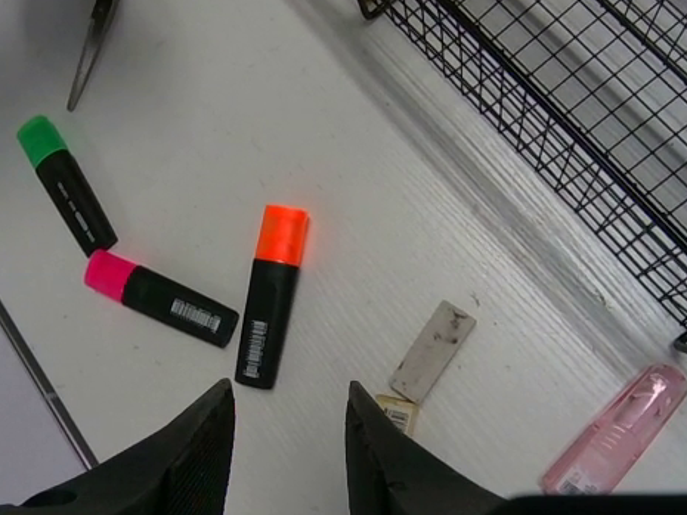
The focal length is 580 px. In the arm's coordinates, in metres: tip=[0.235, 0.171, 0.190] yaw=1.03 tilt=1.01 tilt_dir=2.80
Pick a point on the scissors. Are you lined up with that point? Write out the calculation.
Scissors: pixel (108, 6)
Going straight down, the gripper lands at: (396, 388)
Gap right in the image ≈ -0.194 m
Gap up in the image ≈ 0.255 m
Image right, in the arm's axes = (cos(yaw), sin(yaw)) = (cos(1.03), sin(1.03)) = (0.515, 0.857)
Image up, in the arm's axes = (-sin(yaw), cos(yaw)) = (-0.857, 0.515)
Move = gap right × image right + gap up × image up = -0.194 × (0.515, 0.857) + 0.255 × (-0.857, 0.515) = (-0.318, -0.035) m
Target = tip + move = (0.235, 0.171) + (-0.318, -0.035) = (-0.083, 0.136) m
Length of the move = √((-0.318)² + (-0.035)²) = 0.320 m
Lined up (within 0.02 m)? 0.320 ≥ 0.02, so no
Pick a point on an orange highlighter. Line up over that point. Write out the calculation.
Orange highlighter: pixel (275, 272)
Going straight down, the gripper lands at: (396, 388)
Gap right in the image ≈ -0.067 m
Gap up in the image ≈ 0.066 m
Image right, in the arm's axes = (cos(yaw), sin(yaw)) = (cos(1.03), sin(1.03)) = (0.515, 0.857)
Image up, in the arm's axes = (-sin(yaw), cos(yaw)) = (-0.857, 0.515)
Move = gap right × image right + gap up × image up = -0.067 × (0.515, 0.857) + 0.066 × (-0.857, 0.515) = (-0.091, -0.023) m
Target = tip + move = (0.235, 0.171) + (-0.091, -0.023) = (0.144, 0.148) m
Length of the move = √((-0.091)² + (-0.023)²) = 0.094 m
Lined up to begin with (within 0.02 m)? 0.094 ≥ 0.02, so no
